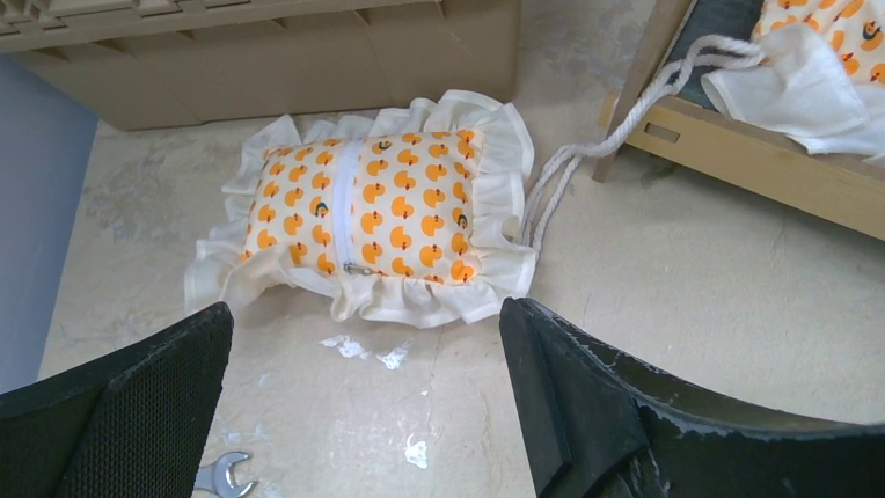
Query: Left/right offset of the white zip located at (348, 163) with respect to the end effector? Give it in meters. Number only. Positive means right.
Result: -0.032
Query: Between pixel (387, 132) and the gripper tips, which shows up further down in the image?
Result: The gripper tips.
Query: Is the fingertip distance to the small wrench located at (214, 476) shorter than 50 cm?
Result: Yes.
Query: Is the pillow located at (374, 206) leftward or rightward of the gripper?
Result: left
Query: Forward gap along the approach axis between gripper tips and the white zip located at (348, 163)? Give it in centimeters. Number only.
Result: 20.7
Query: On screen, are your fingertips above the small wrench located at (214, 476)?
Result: Yes.
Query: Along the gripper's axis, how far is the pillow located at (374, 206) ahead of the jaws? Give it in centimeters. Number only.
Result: 16.9
